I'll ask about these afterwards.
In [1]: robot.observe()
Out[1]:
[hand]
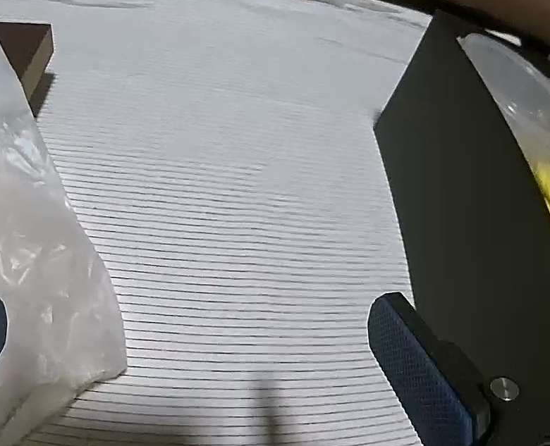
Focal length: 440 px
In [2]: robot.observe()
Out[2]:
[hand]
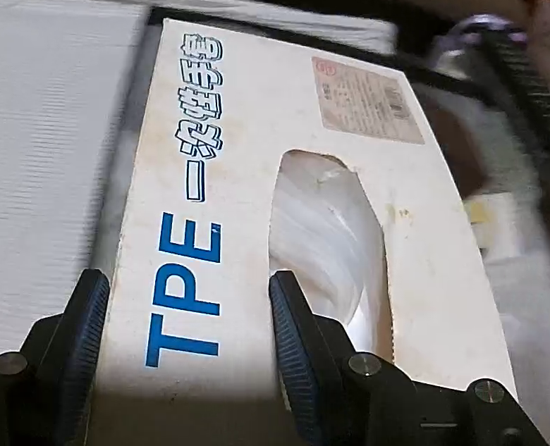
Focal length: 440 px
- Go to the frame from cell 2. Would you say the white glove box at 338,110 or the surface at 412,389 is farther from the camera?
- Of the white glove box at 338,110 and the surface at 412,389, the one sitting further away is the white glove box at 338,110.
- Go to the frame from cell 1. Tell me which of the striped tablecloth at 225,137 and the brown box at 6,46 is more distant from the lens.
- From the camera's viewpoint, the farther of the striped tablecloth at 225,137 and the brown box at 6,46 is the striped tablecloth.
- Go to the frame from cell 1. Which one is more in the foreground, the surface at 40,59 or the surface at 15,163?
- For the surface at 40,59 versus the surface at 15,163, closer to the camera is the surface at 15,163.
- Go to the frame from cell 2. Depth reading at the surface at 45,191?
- The surface at 45,191 appears at a camera distance of 27.5 cm.
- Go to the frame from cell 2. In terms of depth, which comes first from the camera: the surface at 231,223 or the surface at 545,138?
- The surface at 231,223 and the surface at 545,138 differ in depth, and the closer of them is the surface at 231,223.
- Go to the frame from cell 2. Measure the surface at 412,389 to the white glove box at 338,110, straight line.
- The real-world distance between the surface at 412,389 and the white glove box at 338,110 is approximately 11.7 cm.
